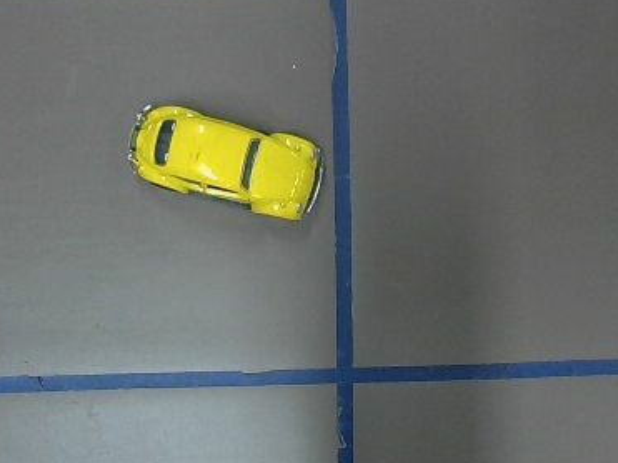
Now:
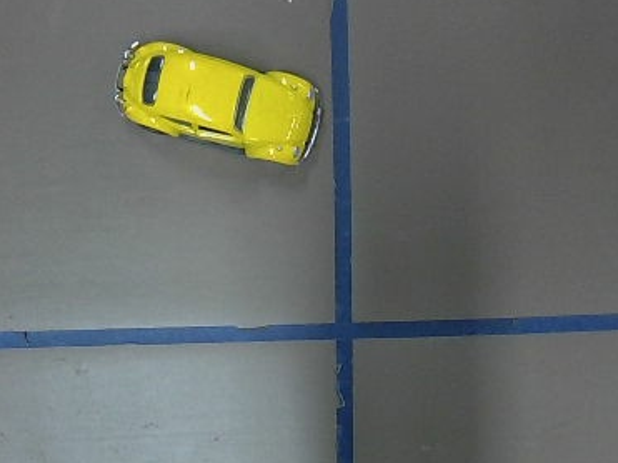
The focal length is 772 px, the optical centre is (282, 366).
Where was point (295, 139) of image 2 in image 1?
[298, 196]
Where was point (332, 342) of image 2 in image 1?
[333, 386]
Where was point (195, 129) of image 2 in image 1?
[204, 187]
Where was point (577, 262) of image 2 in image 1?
[567, 310]
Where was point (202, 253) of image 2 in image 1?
[209, 302]
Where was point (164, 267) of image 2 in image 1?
[172, 315]
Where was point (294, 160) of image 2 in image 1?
[297, 216]
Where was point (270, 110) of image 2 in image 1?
[275, 170]
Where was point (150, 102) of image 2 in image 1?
[162, 162]
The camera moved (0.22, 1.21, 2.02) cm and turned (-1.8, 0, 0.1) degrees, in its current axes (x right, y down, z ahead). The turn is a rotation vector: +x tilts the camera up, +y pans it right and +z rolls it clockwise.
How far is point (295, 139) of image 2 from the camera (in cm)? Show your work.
Match in image 1: (298, 196)
Lens distortion: small
Corrected for the turn = (298, 196) rotated by (1.8, 0, -0.1) degrees = (298, 170)
Disparity in y = 170 − 139 = 31 px
Pixels from centre = 170 − 366 = -196 px
Depth = (focal length × move down − pixels from centre × move ahead) / disparity = (772 × 1.21 − (-196) × 2.02) / 31 = (934.12 − (-395.92)) / 31 = 1330.04 / 31 = 42.9 cm
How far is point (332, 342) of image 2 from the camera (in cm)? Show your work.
Match in image 1: (333, 386)
Lens distortion: small
Corrected for the turn = (333, 386) rotated by (1.8, 0, -0.1) degrees = (333, 362)
Disparity in y = 362 − 342 = 20 px
Pixels from centre = 362 − 366 = -4 px
Depth = (focal length × move down − pixels from centre × move ahead) / disparity = (772 × 1.21 − (-4) × 2.02) / 20 = (934.12 − (-8.08)) / 20 = 942.2 / 20 = 47.1 cm
